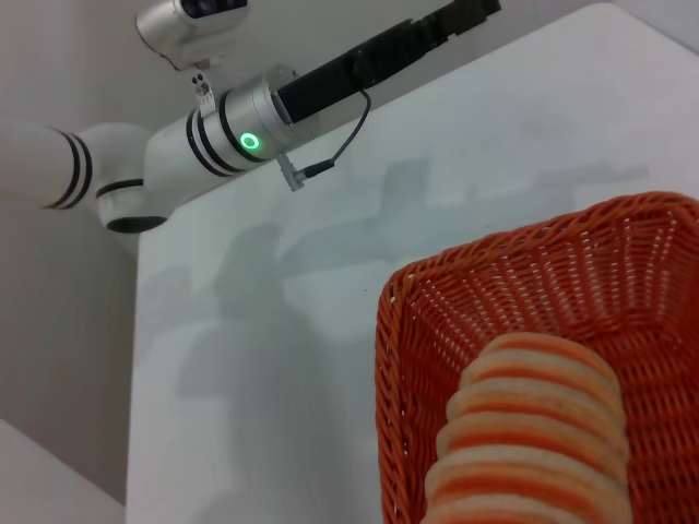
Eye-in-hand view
deeper object, the point at column 358, row 174 vs the point at column 457, row 335: point at column 358, row 174
measured depth of the point at column 546, row 68 (meters): 0.681
the point at column 675, row 292 z-depth (meters): 0.389
real distance the point at column 32, row 251 to the point at column 107, row 317 (meters): 0.133
distance from camera to the point at column 107, row 317 (meters): 0.868
the point at column 546, row 68 distance from the point at column 675, row 292 (meters): 0.363
